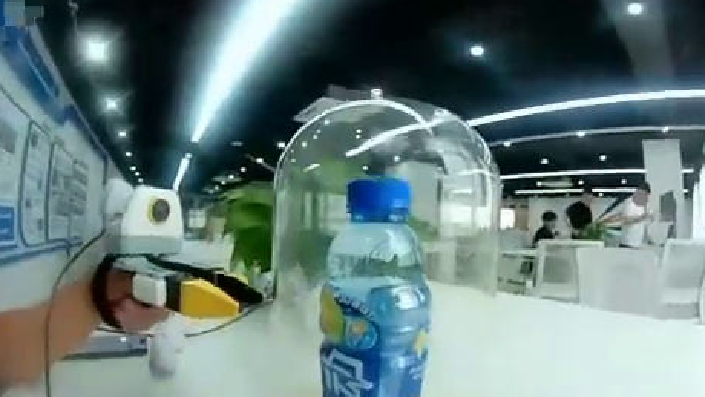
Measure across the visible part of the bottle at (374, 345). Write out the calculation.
Actual span ≈ 6.3 cm
Edges: (321, 345), (426, 345)
Span in pixels = 426 - 321 = 105 px
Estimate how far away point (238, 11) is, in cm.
209.1
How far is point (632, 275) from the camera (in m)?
0.988
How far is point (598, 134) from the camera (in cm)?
361.0
